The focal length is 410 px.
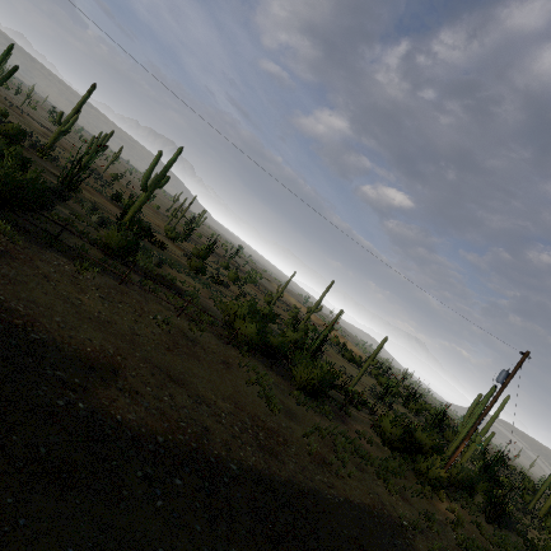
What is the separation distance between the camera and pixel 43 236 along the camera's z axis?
14.5 m

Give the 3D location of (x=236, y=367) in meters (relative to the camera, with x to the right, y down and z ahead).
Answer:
(-1.46, 3.51, 15.75)

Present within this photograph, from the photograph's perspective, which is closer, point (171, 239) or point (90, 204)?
point (90, 204)

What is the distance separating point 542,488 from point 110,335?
44123mm

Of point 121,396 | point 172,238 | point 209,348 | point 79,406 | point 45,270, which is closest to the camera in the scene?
point 79,406

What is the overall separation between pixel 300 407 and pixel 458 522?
26.0 feet

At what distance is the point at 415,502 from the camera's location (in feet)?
51.5

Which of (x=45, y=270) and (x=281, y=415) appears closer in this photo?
(x=45, y=270)

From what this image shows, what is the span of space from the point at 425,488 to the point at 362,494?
258 inches

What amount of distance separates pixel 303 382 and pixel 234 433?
8233 mm

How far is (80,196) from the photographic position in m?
38.2

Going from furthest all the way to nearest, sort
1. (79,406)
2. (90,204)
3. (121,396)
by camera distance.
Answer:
1. (90,204)
2. (121,396)
3. (79,406)

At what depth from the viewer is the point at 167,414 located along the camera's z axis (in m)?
8.89

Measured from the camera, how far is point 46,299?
33.3 ft

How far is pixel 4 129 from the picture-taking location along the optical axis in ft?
118

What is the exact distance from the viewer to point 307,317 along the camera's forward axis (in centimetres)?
6403

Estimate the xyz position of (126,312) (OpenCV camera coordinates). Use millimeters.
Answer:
(-4634, 1173, 13296)

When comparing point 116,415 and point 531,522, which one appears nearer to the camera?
point 116,415

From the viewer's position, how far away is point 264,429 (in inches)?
478

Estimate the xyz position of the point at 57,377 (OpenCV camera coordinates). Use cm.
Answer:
(-372, 176, 739)

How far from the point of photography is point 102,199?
49.4m

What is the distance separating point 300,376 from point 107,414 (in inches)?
496

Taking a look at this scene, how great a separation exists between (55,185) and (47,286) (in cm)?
1811
